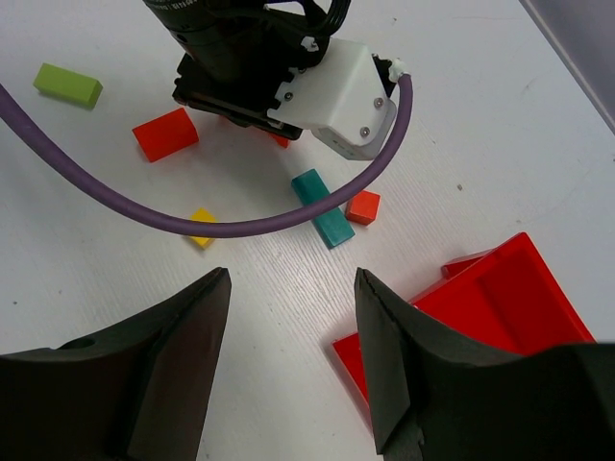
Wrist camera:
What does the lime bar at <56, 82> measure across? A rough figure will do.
0.03 m
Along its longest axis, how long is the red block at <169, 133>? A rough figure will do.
0.05 m
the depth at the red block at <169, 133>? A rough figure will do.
0.33 m
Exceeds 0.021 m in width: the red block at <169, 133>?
yep
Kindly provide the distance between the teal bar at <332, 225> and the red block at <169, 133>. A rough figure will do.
0.17 m
